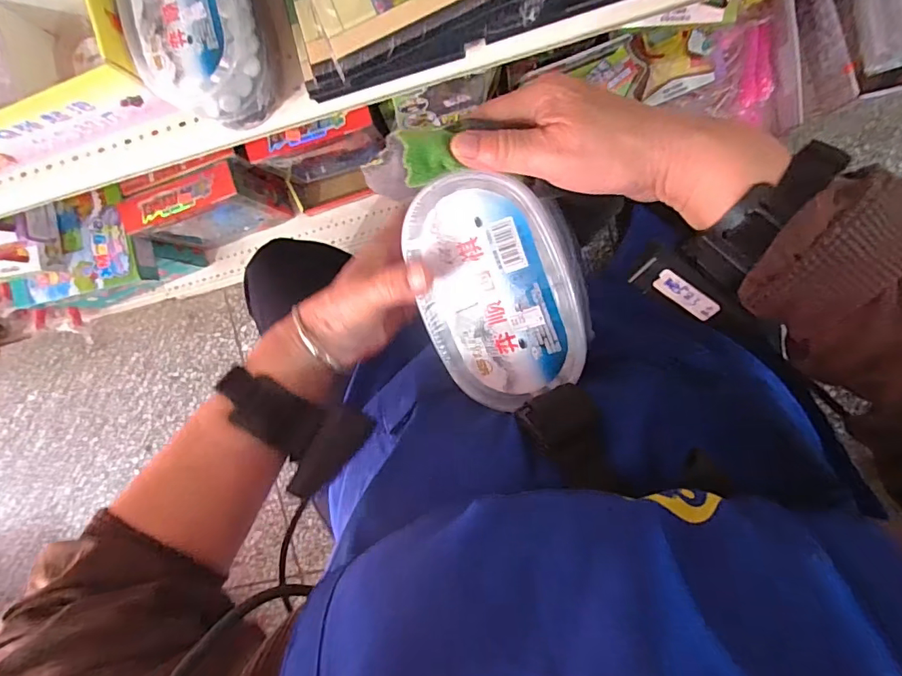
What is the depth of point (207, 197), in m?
0.784
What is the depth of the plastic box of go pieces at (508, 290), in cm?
31.3
